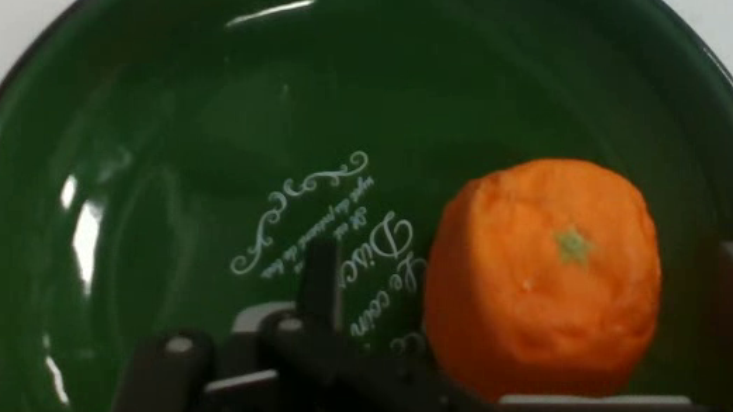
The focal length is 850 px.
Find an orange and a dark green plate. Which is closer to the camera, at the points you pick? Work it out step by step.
Orange: pixel (546, 272), depth ≈ 19.4 cm
Dark green plate: pixel (284, 55), depth ≈ 27.0 cm
Compare the depths: 19.4 < 27.0
Answer: orange
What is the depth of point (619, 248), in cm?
19.6
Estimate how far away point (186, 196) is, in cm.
25.1
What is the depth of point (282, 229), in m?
0.248
